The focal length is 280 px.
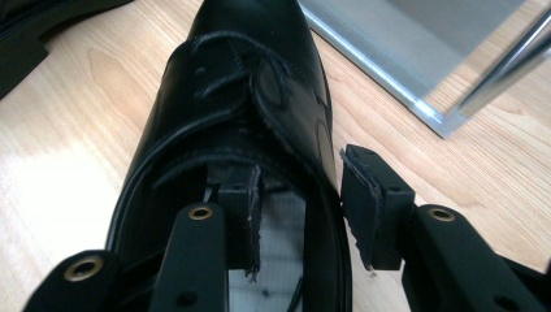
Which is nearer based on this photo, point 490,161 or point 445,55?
point 490,161

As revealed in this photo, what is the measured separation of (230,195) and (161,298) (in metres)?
0.031

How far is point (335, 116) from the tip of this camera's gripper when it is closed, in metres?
0.114

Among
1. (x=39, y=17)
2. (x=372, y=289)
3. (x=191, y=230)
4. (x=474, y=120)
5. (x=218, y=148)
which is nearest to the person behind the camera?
(x=191, y=230)

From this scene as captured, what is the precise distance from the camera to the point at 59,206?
0.173 m

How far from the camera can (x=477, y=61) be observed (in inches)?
9.75

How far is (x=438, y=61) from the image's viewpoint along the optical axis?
0.243m

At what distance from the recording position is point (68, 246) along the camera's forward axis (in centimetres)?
16.5

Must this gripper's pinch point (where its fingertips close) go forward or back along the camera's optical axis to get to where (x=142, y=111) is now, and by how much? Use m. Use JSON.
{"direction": "forward", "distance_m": 0.090}

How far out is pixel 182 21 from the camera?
0.239 metres

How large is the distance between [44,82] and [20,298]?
0.143 metres

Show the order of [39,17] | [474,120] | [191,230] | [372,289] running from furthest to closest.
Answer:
[474,120], [39,17], [372,289], [191,230]

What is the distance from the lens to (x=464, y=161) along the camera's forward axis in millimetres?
209

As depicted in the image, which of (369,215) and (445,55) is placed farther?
(445,55)

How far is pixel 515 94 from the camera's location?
238mm

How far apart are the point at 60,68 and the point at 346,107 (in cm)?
21.8

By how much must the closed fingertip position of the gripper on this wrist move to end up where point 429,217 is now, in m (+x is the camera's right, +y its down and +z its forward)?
(0.028, 0.008, -0.046)

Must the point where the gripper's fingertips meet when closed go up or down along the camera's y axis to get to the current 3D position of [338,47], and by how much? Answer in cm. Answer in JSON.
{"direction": "up", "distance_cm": 9.8}

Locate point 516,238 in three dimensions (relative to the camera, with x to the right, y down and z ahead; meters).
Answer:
(0.163, 0.056, 0.189)

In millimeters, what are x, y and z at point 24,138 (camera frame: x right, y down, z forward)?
(-167, -11, 186)

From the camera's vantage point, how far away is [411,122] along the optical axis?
0.219 metres

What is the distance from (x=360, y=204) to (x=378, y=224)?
1.1 cm

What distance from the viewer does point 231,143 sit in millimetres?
93

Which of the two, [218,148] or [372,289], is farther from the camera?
[372,289]

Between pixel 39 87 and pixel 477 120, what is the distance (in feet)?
1.094

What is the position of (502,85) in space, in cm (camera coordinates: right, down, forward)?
(12.9, -4.0, 15.9)

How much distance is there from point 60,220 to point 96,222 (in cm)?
2.2
